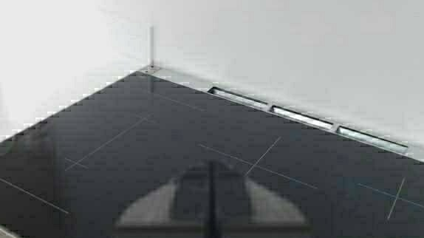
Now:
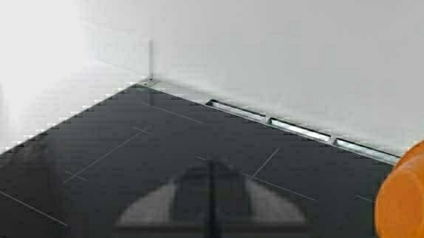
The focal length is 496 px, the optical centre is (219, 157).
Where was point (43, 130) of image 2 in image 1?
[43, 118]
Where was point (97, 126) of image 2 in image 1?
[98, 114]
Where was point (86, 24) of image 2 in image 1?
[85, 11]
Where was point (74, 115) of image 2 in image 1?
[74, 103]
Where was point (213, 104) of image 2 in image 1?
[215, 92]
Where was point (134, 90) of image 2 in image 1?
[134, 78]
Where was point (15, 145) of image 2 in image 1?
[15, 133]
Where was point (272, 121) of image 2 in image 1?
[274, 109]
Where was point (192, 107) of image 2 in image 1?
[195, 95]
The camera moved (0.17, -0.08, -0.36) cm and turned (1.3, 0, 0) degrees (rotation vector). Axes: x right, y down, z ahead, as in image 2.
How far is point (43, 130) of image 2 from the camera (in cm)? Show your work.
Same point in image 1: (43, 118)
Lens distortion: small
Without the rotation = (43, 118) rotated by (-1.3, 0, 0) degrees = (43, 129)
Parallax in y = 129 - 130 = -1 px, too small to triangulate
Depth by eye: about 90.4 cm
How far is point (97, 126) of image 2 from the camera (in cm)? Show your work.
Same point in image 1: (98, 114)
Lens distortion: small
Without the rotation = (98, 114) rotated by (-1.3, 0, 0) degrees = (98, 125)
Parallax in x = 98 - 97 = 1 px, too small to triangulate
Depth by eye: about 92.8 cm
